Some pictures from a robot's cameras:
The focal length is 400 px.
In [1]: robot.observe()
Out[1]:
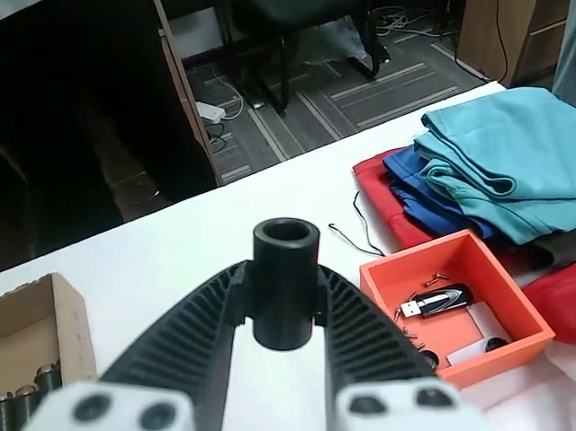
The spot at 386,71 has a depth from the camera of 2018 mm.
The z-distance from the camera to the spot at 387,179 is 450 mm.
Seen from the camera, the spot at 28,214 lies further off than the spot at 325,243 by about 1300 mm.
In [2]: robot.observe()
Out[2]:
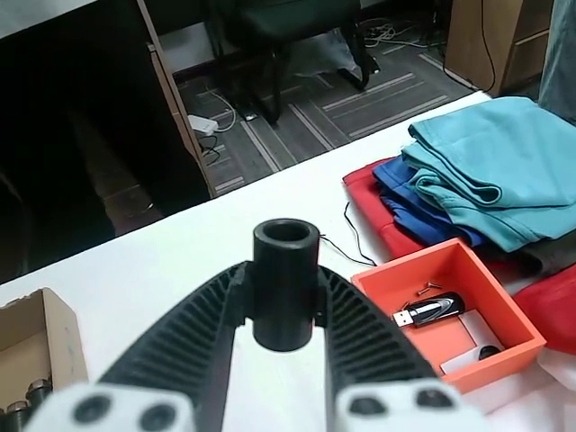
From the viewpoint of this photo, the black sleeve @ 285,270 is 121 mm away.
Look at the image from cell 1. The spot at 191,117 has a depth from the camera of 1237 mm.
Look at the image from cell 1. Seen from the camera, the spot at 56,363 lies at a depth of 359 mm.
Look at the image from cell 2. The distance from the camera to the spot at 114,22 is 792 mm.
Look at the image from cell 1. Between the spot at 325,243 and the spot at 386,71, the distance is 1813 mm.
